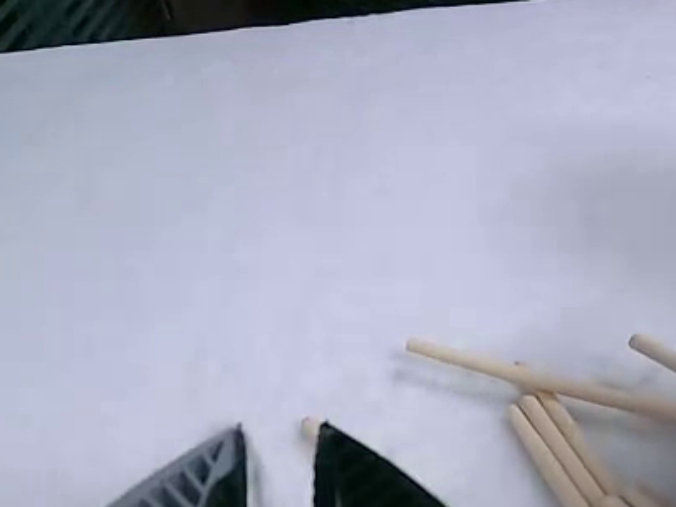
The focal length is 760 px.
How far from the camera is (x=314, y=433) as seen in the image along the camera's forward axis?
233 mm

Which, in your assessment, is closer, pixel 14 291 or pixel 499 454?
pixel 499 454

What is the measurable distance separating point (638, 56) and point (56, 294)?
0.933 feet

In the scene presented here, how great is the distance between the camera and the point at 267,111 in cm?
39.1

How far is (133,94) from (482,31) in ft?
0.634

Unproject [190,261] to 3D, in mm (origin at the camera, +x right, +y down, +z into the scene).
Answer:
(-61, 3, 312)

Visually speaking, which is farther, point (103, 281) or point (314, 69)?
point (314, 69)

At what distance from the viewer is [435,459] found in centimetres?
22.3

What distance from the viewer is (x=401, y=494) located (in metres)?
0.116

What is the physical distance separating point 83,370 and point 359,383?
10.5cm

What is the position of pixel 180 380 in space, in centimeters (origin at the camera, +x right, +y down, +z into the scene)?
(-5.6, 4.5, 26.4)

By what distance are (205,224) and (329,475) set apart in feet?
0.710

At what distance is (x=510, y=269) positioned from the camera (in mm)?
279

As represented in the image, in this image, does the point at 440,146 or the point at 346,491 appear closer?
the point at 346,491

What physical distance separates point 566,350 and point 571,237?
2.15 inches

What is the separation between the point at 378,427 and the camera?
235 millimetres

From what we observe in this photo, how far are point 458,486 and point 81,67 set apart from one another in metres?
0.363

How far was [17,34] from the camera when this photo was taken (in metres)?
0.853

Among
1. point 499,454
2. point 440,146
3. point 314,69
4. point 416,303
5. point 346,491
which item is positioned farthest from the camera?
point 314,69

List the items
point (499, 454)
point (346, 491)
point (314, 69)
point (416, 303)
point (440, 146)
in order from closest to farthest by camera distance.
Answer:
point (346, 491) < point (499, 454) < point (416, 303) < point (440, 146) < point (314, 69)

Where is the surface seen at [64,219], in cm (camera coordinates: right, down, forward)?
(-12.8, -1.6, 35.0)

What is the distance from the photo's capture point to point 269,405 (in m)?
0.249

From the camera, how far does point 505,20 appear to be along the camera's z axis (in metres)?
0.419
